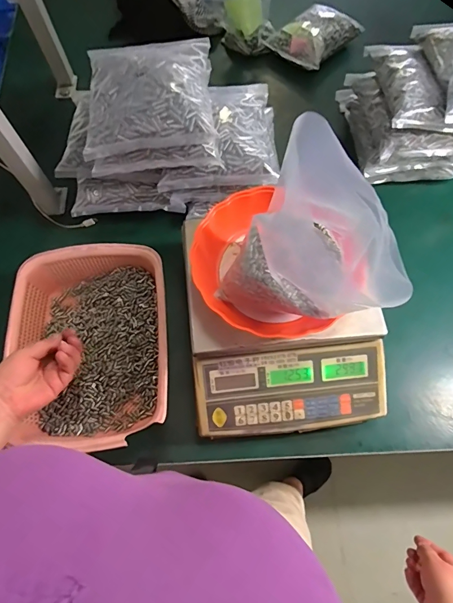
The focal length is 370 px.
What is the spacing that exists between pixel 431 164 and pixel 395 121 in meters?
0.144

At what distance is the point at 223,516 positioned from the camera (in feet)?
0.731

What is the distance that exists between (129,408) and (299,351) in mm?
261

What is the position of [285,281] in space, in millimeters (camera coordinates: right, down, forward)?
(66, -21, 416)

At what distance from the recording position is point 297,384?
49.1 centimetres

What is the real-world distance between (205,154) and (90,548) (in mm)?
512

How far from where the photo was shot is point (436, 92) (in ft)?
1.931

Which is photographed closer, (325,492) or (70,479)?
(70,479)

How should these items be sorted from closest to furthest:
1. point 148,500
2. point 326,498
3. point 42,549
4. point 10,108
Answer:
1. point 42,549
2. point 148,500
3. point 10,108
4. point 326,498

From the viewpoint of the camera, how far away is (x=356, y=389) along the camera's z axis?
19.34 inches

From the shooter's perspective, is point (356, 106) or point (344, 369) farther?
point (356, 106)

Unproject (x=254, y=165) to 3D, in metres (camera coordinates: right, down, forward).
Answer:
(0.044, -0.210, 0.598)

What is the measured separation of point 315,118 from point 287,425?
0.363m

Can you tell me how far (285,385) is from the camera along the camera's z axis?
0.490m

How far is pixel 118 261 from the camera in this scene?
591 millimetres

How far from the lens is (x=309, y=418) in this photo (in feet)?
1.609

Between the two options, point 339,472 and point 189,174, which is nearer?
point 189,174

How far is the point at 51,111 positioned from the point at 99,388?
61.8cm

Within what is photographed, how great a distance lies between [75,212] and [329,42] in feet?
2.019

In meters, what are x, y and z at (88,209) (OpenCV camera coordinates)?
(-0.230, -0.151, 0.637)

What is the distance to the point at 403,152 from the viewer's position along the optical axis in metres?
0.620

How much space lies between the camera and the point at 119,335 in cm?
56.6

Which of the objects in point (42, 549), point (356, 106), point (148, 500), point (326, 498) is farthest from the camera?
point (326, 498)
